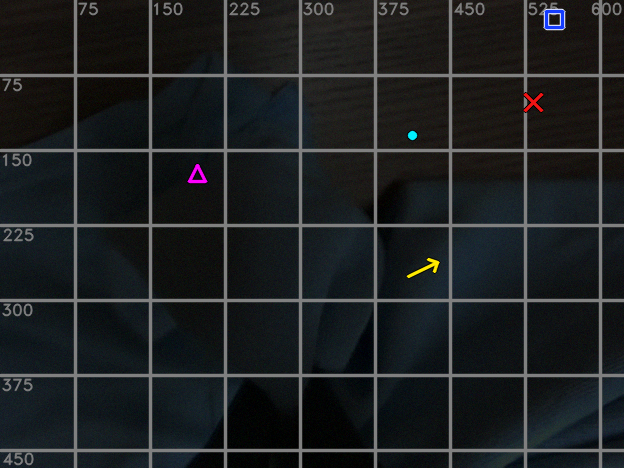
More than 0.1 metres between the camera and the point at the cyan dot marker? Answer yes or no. Yes
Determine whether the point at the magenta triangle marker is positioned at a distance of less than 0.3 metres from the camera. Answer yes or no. Yes
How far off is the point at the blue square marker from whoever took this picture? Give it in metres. Around 0.178 metres
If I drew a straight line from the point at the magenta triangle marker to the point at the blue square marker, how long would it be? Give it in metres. Around 0.159 metres
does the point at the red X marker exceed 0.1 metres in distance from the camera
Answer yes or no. Yes
